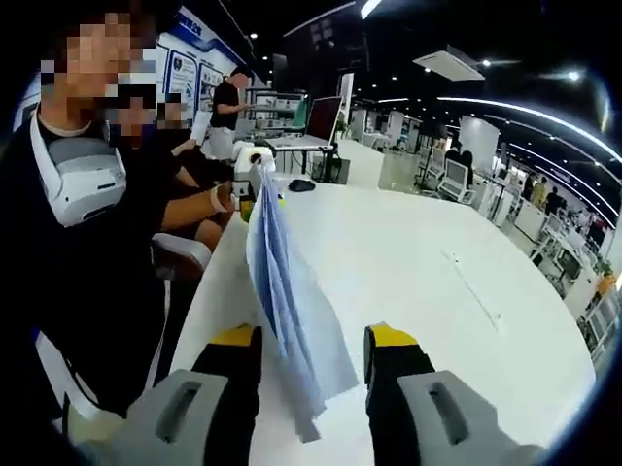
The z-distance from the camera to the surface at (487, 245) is 43.6 centimeters.
